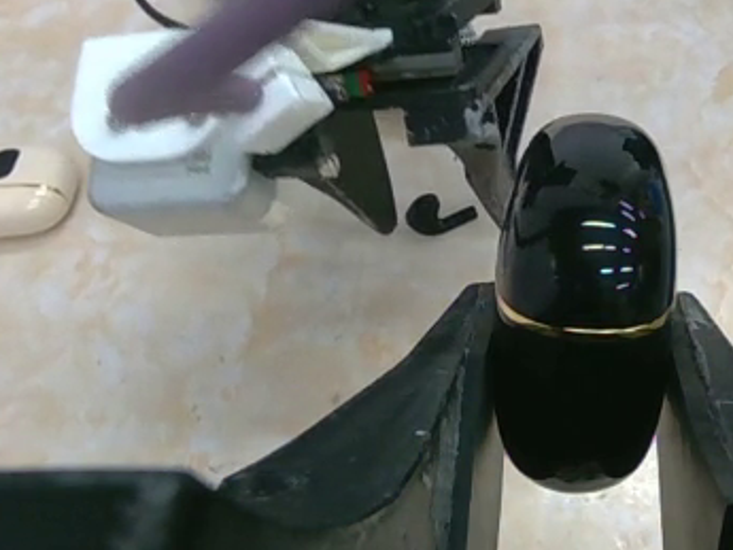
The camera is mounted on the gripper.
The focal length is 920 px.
nearer the camera, the spot at pixel <453, 266> or the spot at pixel <610, 198>: The spot at pixel <610, 198>
the spot at pixel <564, 183> vs the spot at pixel <15, 372> nearer camera: The spot at pixel <564, 183>
the spot at pixel <610, 198> ↔ the spot at pixel <564, 183> distance: 7 mm
the spot at pixel <466, 306> depth estimate: 133 mm
depth of the spot at pixel <595, 289>: 107 mm
point-to-point distance the spot at pixel <632, 249>–the spot at pixel <453, 266>: 290 mm
distance the spot at pixel <595, 289> to the spot at pixel <15, 372>: 354 mm
